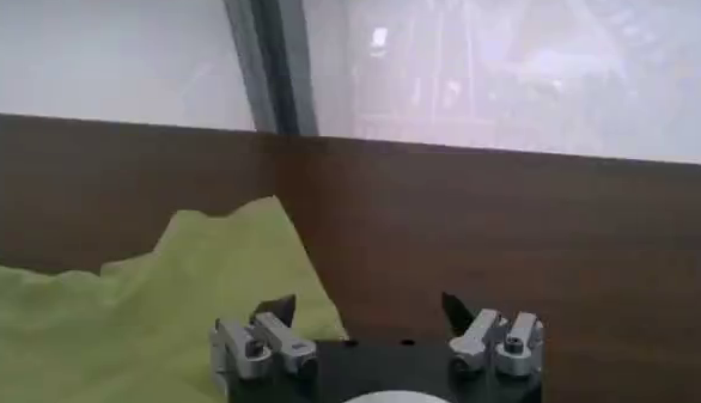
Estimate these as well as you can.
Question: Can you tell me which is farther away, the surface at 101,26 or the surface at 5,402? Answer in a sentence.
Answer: It's the surface at 101,26.

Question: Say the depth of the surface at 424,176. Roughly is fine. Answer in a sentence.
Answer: I'd say 342 mm.

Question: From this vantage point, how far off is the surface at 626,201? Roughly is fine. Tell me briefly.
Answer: Looks like 304 mm.

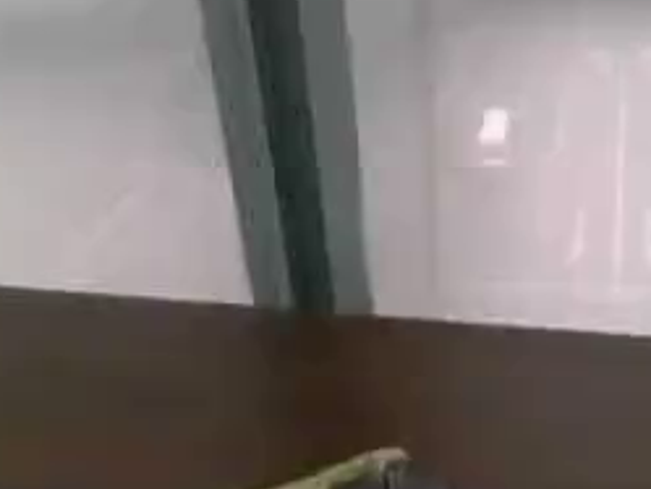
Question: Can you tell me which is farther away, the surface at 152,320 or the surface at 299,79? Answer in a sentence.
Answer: It's the surface at 299,79.

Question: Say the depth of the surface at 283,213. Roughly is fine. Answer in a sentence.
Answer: I'd say 668 mm.

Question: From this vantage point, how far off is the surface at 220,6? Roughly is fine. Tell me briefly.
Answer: Looks like 608 mm.

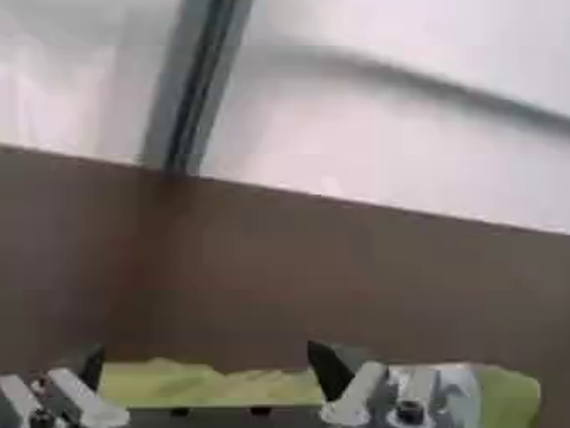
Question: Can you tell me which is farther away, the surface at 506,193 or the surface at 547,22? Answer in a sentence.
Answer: It's the surface at 506,193.

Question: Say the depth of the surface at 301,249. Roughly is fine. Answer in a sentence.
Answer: I'd say 515 mm.

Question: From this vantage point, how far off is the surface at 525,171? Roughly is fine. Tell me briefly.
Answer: Looks like 1084 mm.

